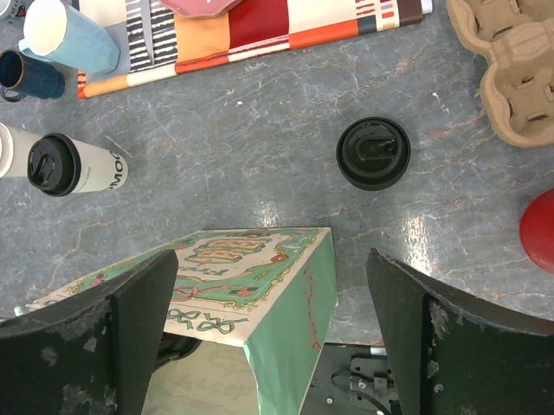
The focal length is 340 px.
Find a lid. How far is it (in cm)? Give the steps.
Location: (374, 150)
Endpoints: (340, 170), (407, 136)
Size in pixels = √((407 − 340)² + (170 − 136)²) = 75 px
Physical size ≈ 8.7 cm
Distance = focal length × physical size / size in pixels = 340 × 8.7 / 75 = 39.4 cm
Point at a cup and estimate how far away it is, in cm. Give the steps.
Location: (66, 166)
Endpoints: (68, 193), (85, 144)
Size in pixels = √((85 − 68)² + (193 − 144)²) = 52 px
Physical size ≈ 7.6 cm
Distance = focal length × physical size / size in pixels = 340 × 7.6 / 52 = 49.7 cm
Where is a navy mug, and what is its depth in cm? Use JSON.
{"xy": [26, 75], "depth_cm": 54.0}
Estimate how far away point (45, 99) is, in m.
0.63
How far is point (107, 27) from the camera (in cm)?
57.3
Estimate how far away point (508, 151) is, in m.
0.40
